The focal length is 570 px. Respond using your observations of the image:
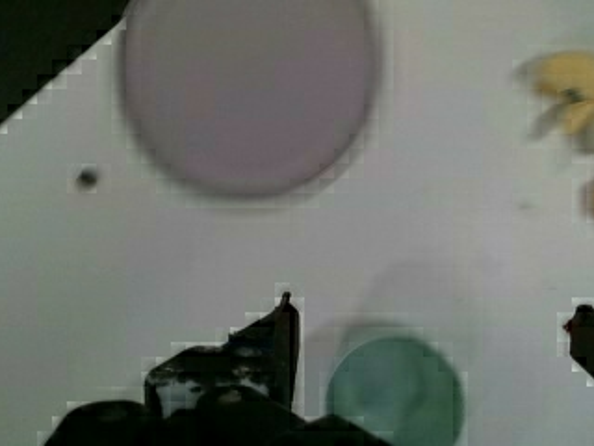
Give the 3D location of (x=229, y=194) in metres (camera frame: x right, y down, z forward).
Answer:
(-0.058, -0.025, 0.496)

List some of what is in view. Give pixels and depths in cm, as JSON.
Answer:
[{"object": "green cup", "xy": [394, 391], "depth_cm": 50.6}]

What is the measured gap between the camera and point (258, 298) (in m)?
0.507

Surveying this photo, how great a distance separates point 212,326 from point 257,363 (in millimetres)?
394

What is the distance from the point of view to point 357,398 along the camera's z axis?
1.673 feet

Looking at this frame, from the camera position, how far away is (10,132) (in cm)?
48.6

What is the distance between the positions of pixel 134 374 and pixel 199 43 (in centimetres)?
28.5

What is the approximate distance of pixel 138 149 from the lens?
19.31 inches

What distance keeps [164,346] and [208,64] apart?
24.3 centimetres

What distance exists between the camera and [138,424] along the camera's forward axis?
0.094 metres

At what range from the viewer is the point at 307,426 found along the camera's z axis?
8.6 cm

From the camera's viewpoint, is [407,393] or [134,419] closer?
[134,419]

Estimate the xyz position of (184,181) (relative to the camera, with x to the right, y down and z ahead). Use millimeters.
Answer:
(-96, -36, 495)

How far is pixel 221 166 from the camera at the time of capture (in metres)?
0.492

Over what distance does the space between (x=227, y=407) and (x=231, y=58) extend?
419 mm

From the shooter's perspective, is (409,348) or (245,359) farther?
(409,348)

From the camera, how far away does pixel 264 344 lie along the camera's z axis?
12.6 cm
